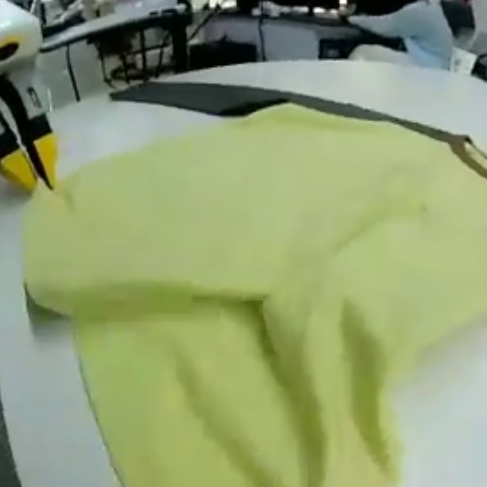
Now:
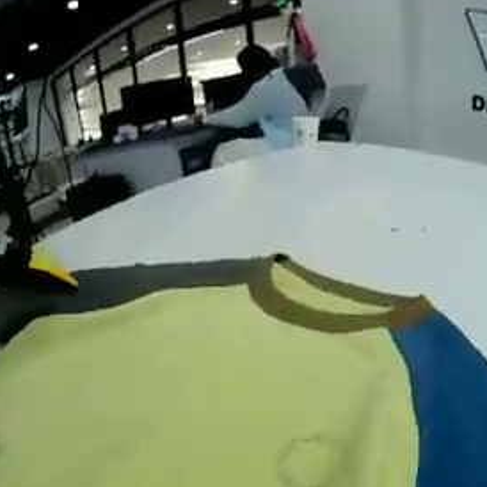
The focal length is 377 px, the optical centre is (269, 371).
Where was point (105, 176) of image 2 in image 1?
[236, 43]
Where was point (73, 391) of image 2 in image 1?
[326, 157]
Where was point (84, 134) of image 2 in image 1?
[210, 0]
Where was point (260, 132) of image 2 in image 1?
[403, 47]
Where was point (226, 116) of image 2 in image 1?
[375, 22]
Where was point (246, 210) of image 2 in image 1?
[424, 102]
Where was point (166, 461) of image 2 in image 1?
[416, 208]
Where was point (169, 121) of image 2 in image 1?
[311, 10]
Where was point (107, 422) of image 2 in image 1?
[364, 178]
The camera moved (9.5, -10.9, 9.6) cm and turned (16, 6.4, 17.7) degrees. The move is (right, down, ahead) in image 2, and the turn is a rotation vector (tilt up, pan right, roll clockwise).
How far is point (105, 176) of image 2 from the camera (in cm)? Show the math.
Same point in image 1: (236, 43)
Lens distortion: too large to triangulate
Depth ≈ 221.0 cm
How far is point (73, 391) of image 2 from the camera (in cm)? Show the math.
Same point in image 1: (326, 157)
Lens distortion: too large to triangulate
Depth ≈ 21.5 cm
